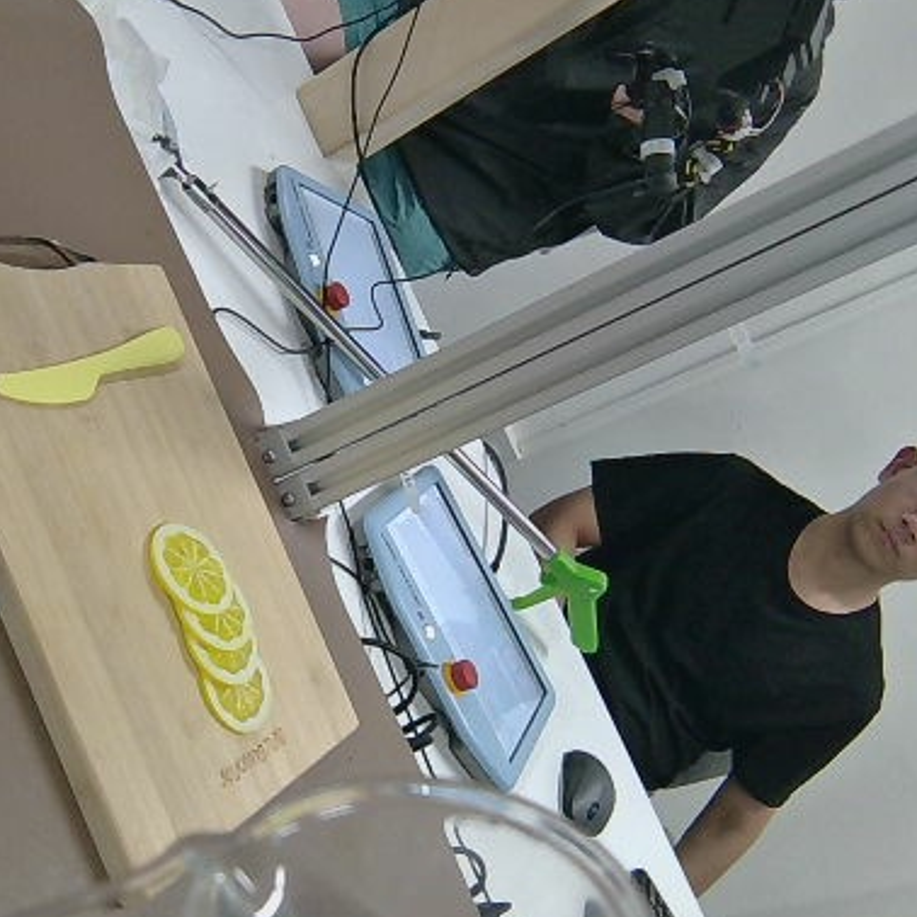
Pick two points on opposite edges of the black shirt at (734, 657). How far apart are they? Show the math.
Real size ≈ 49.2 cm
Edges: (730, 458), (737, 780)
Size in the image = √((737 - 730)² + (780 - 458)²) = 322 px
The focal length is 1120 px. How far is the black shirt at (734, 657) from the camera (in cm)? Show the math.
Distance from the camera = focal length × real size / size in the image = 1120 × 49.2 / 322 = 171.1 cm
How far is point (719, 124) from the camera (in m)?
1.237
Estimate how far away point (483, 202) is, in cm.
164.1
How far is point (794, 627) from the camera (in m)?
1.619
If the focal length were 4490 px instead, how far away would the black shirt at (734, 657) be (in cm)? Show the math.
Distance from the camera = focal length × real size / size in the image = 4490 × 49.2 / 322 = 686.0 cm
